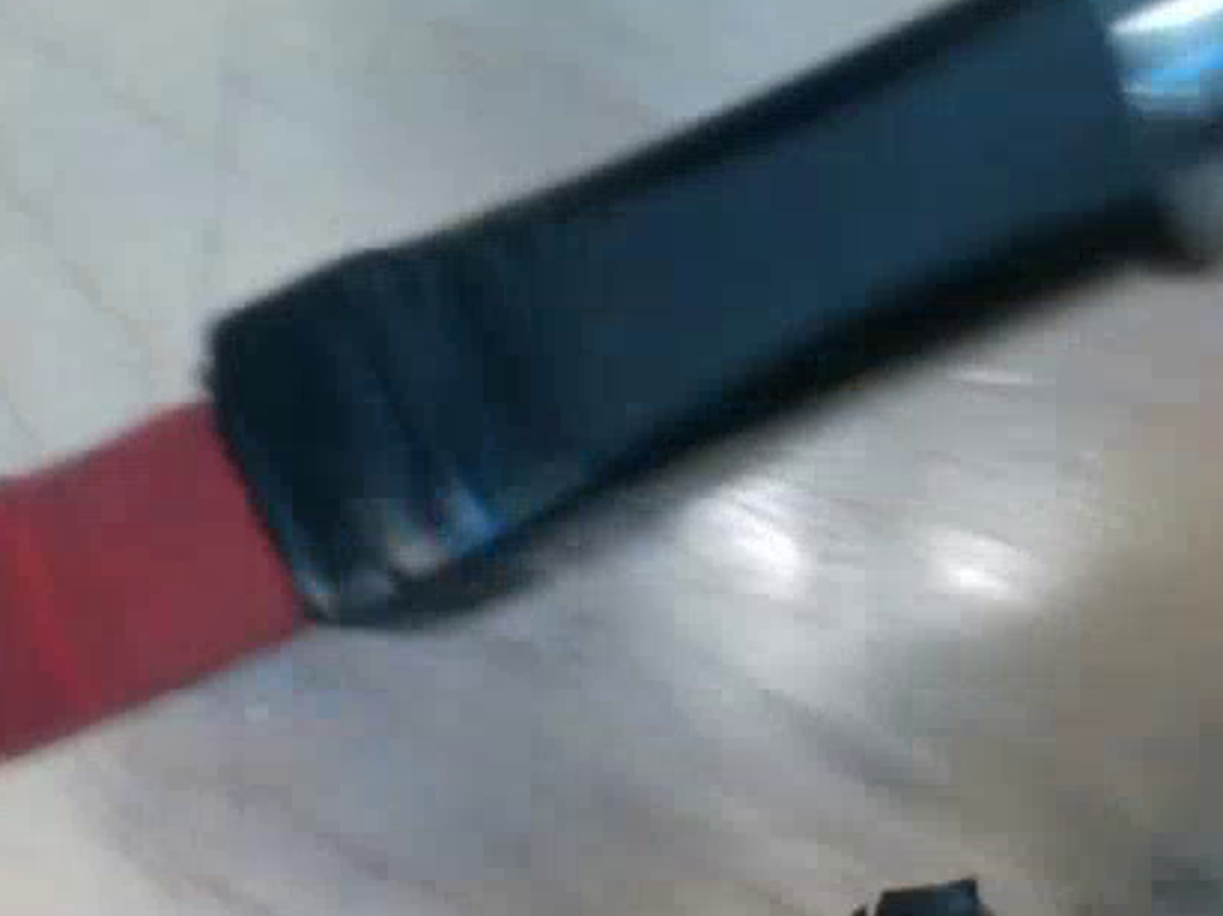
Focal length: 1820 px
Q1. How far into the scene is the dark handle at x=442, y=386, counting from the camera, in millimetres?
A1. 129

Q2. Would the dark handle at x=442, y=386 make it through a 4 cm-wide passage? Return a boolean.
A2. True

